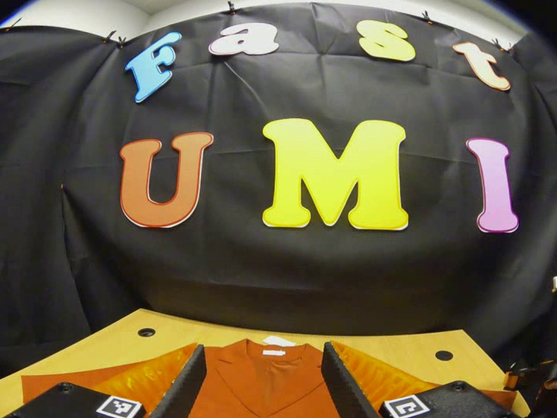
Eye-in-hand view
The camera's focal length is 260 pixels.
[INFO] the spot at (221, 357) / the wooden table at (396, 351) distance (cm): 45
[INFO] the wooden table at (396, 351)/the spot at (70, 178) farther from lens: spot at (70, 178)
[INFO] range to the spot at (428, 117) (cm): 56
[INFO] the spot at (140, 208)/the spot at (221, 357) farther from lens: spot at (140, 208)
